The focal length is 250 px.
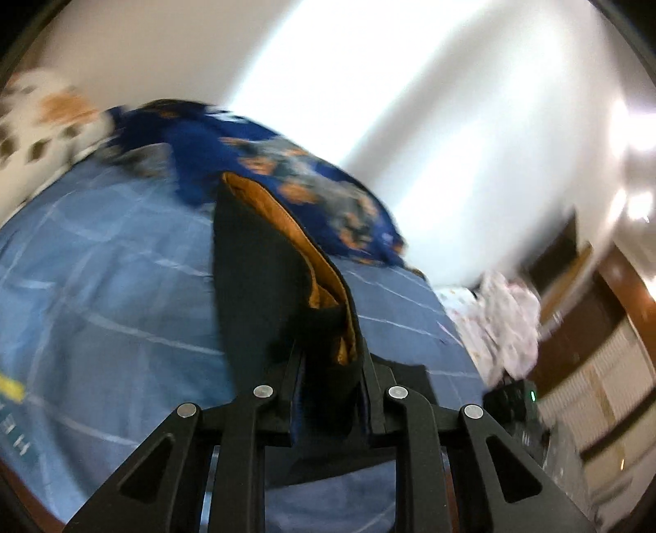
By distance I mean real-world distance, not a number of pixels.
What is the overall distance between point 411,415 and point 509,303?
1.309 meters

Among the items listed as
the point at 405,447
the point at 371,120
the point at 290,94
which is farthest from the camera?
the point at 371,120

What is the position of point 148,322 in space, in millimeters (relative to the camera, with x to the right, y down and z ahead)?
(-215, 54, 240)

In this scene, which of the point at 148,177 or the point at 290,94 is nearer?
the point at 148,177

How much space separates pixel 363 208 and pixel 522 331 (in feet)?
3.392

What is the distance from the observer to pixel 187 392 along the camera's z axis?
0.719 feet

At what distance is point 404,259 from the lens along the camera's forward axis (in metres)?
0.977

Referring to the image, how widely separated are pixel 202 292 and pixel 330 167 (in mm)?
455

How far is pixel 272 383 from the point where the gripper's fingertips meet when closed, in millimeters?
53

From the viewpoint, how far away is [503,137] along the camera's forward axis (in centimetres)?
64.3

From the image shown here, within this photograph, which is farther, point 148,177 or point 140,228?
point 148,177

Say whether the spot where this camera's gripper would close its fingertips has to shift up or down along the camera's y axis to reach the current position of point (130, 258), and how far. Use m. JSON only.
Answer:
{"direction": "up", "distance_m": 0.062}

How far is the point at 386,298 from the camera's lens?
62.5cm

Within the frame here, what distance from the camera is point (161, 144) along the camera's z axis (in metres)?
0.353

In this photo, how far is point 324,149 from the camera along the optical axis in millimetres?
606

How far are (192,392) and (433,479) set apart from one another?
0.859 ft

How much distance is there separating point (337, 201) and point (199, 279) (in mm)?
352

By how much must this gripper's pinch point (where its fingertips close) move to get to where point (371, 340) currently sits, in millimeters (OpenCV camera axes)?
(81, 87, 343)

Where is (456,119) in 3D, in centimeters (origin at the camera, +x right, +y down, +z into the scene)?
(38.6, -48.2, 58.8)

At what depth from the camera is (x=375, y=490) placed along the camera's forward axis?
0.243 meters

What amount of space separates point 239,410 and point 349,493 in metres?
0.279

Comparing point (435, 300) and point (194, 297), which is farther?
point (435, 300)

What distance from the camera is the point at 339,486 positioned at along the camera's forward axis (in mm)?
226

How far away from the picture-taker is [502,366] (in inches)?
34.26

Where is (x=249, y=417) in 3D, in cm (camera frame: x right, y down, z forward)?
(-2.4, 4.1, 6.3)

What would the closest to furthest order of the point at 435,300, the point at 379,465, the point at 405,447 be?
the point at 405,447 → the point at 379,465 → the point at 435,300

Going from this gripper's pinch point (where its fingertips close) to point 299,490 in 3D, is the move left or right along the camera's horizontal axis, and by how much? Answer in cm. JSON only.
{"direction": "left", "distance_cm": 3.3}
